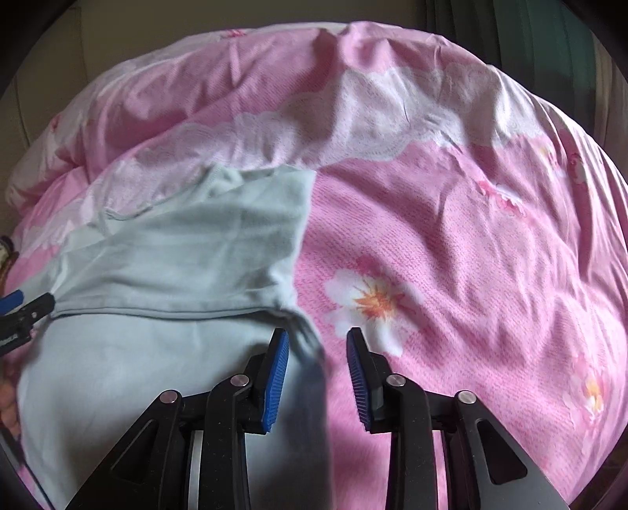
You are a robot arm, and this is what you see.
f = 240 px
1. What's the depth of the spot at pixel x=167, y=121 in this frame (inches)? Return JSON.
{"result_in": 10.4}
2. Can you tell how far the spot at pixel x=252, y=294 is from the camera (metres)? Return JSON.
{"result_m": 0.141}
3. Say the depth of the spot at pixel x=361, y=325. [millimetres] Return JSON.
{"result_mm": 138}
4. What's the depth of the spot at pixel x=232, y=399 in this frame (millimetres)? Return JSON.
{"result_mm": 63}
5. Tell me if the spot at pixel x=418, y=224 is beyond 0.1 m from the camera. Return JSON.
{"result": true}
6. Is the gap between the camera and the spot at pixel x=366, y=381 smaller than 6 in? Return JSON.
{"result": true}
